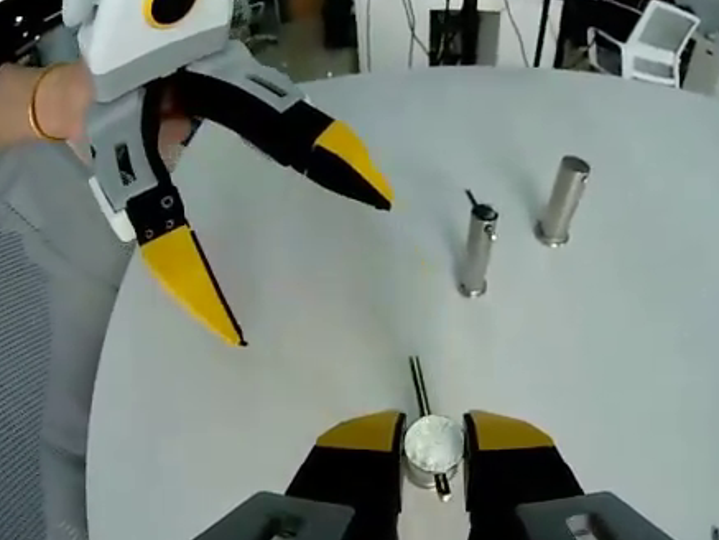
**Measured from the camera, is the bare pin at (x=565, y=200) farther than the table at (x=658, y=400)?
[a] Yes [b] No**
[a]

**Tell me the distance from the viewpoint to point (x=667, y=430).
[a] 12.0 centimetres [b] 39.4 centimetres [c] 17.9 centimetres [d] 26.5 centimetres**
[a]

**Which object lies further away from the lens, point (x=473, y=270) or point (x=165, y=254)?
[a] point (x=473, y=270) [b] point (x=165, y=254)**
[a]

